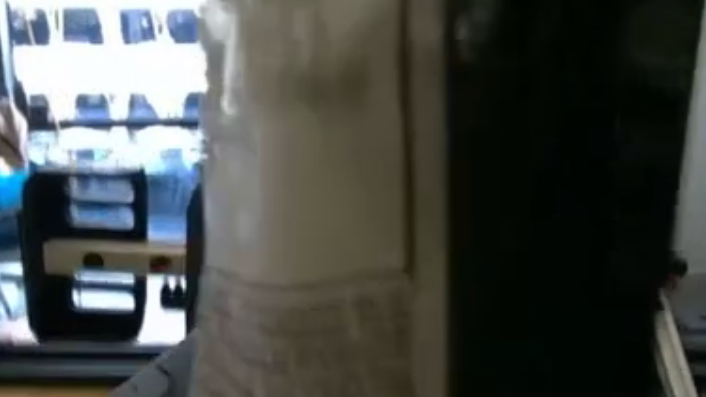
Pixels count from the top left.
pixel (42, 253) camera depth (inches):
7.1
pixel (102, 177) depth (inches):
7.2
closer one (pixel (578, 381), pixel (697, 386)):
pixel (578, 381)
estimated depth of pixel (270, 332) (inches):
2.2
spatial distance pixel (270, 332) to pixel (102, 177) (inches):
5.7
